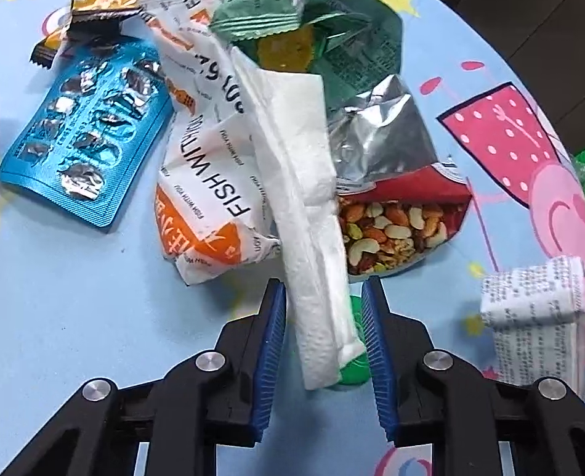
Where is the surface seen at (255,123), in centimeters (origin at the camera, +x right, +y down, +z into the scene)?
(-1.3, -3.7, 12.1)

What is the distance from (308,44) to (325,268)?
0.090 meters

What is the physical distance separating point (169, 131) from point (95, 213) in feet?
0.181

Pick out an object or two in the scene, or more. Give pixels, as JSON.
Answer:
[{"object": "folded white paper towel", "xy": [301, 181]}]

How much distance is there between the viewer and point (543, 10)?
0.920 metres

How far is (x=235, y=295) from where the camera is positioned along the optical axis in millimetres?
151

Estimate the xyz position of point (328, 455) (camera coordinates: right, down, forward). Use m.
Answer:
(0.013, 0.089, 0.135)

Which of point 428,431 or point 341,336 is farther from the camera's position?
point 341,336

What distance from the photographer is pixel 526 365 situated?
12.8 centimetres

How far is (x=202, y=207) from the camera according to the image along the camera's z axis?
122 mm

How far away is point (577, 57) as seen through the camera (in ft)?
2.940

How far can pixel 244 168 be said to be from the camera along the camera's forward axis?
13.1 cm

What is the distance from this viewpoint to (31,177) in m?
0.128

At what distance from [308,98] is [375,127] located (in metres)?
0.029

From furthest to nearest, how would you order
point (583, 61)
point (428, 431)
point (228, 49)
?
point (583, 61) → point (228, 49) → point (428, 431)

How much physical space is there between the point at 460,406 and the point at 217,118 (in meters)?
0.119

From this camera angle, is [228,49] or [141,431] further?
[228,49]

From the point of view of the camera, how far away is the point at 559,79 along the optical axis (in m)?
0.998
